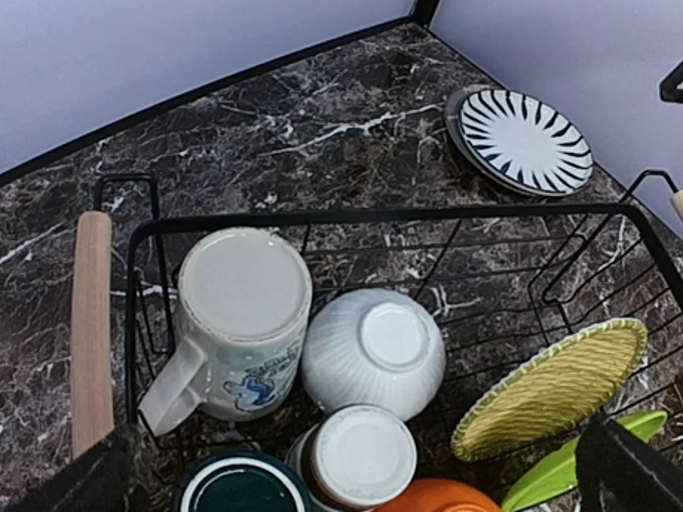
If only the right half of the picture were kept, would the woven yellow plate at (x=567, y=380) be cropped out?
Options: yes | no
Answer:
no
Viewing the camera frame correctly, on which side of the gripper is the patterned mug, left or right?
Options: right | left
Answer:
left
